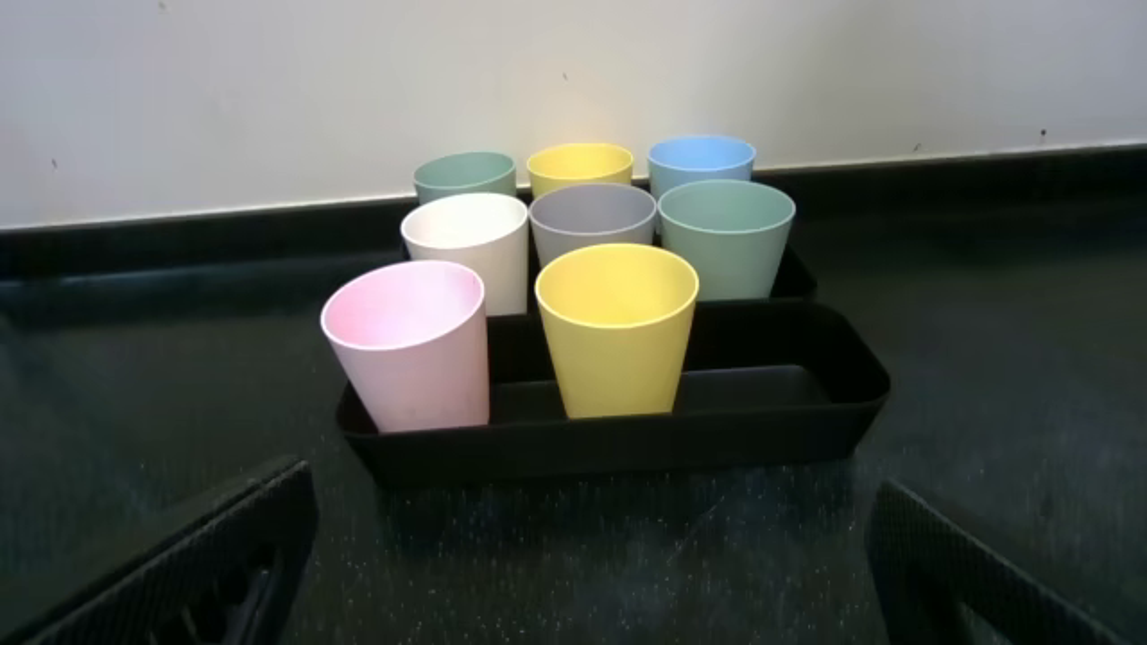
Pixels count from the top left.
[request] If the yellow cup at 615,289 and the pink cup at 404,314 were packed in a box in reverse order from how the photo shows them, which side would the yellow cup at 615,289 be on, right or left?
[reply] left
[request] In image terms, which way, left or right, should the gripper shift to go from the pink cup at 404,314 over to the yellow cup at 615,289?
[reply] right
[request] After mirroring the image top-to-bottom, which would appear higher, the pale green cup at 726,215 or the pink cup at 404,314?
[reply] the pink cup
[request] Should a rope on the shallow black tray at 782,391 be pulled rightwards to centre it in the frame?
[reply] no
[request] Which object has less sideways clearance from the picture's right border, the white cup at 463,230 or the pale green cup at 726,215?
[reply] the pale green cup
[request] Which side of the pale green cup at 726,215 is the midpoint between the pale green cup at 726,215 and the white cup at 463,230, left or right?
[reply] left
